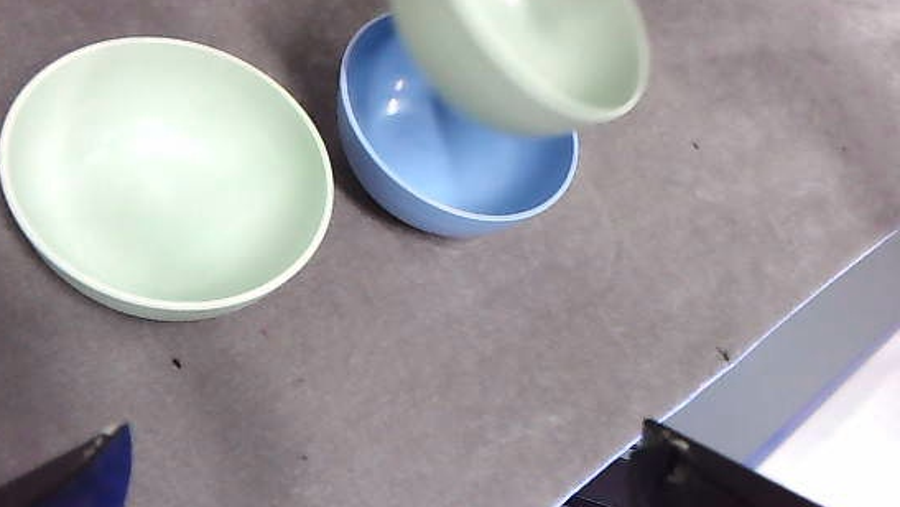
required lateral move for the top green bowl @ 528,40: Right
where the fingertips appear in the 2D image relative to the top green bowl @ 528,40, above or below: Below
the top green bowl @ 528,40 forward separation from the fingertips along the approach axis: 12.0 inches
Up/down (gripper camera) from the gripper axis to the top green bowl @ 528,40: Up
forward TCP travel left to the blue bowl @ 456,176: 12.5 inches
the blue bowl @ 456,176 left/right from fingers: Right by 1.6 inches
